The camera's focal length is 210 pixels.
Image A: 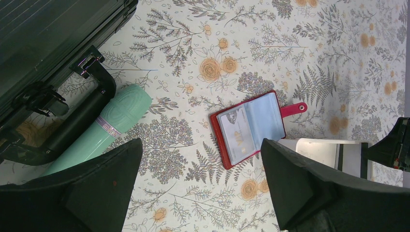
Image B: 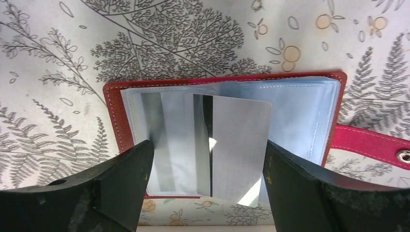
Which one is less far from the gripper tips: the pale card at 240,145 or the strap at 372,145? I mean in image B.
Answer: the pale card
